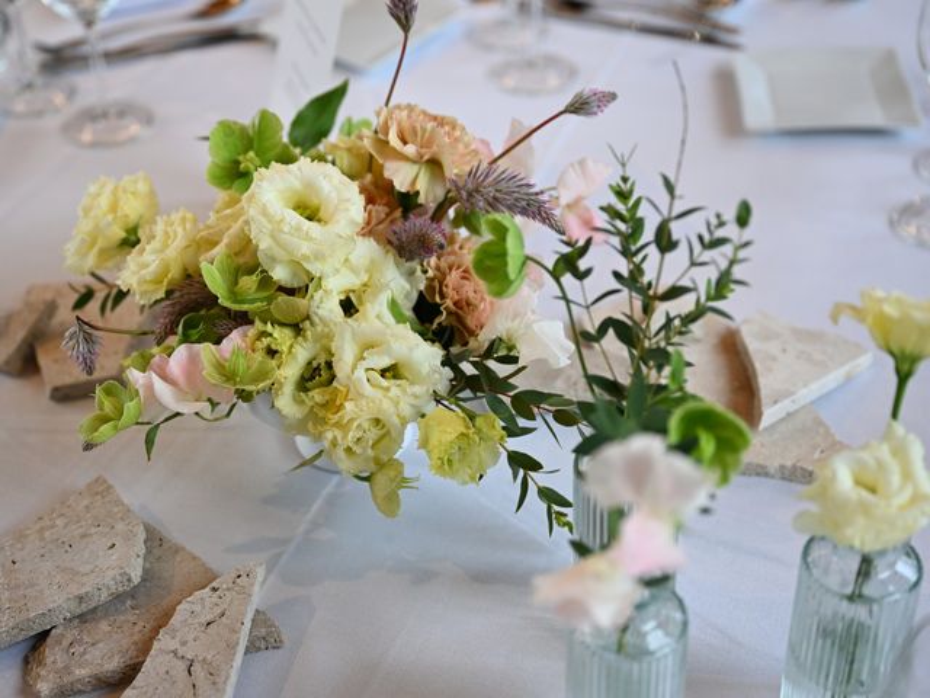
the cream ruffled flower at [302, 220] width (real): 3 in
max dimension of the pink sweet pea flower at [183, 378]: 3 in
measured distance the ribbed glass vase at [589, 516] to the pink sweet pea flower at [183, 378]: 10 in
dist the cream ruffled flower at [302, 220] to the travertine stone piece at [795, 364]: 16 in
distant one of the pink sweet pea flower at [183, 378], the travertine stone piece at [795, 364]: the travertine stone piece
